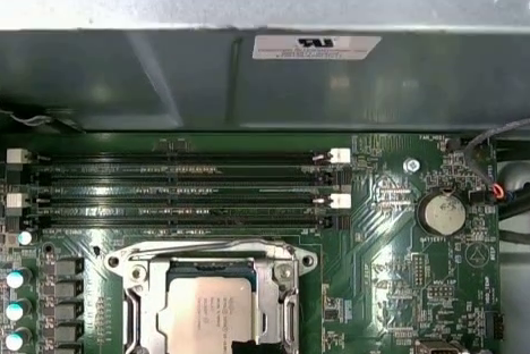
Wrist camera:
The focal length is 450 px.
Q1. Which half of the picture (right or left) would you mask so that the part of the cpu cover located at (139, 289) disappears?
A1. Left

Q2. Suppose the coin battery located at (439, 211) gets nudged to the left in the picture; would it end up more centred?
A2. Yes

Q3. Would the cpu cover located at (139, 289) be cut away before the middle if you cropped the photo bit by bit from its right side?
A3. No

